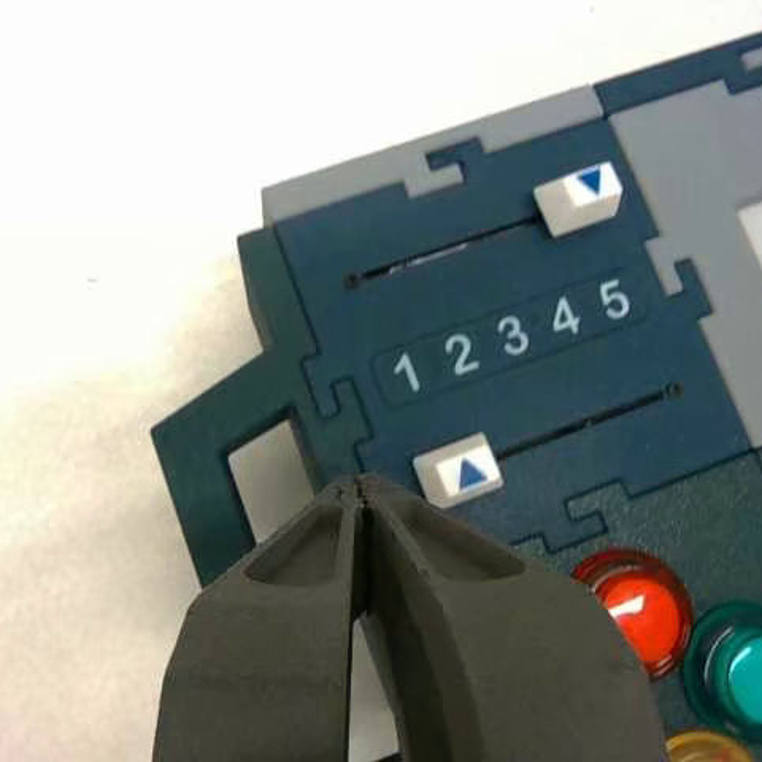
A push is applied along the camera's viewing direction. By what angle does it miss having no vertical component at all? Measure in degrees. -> 78
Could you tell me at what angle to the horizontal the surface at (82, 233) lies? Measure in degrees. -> 0
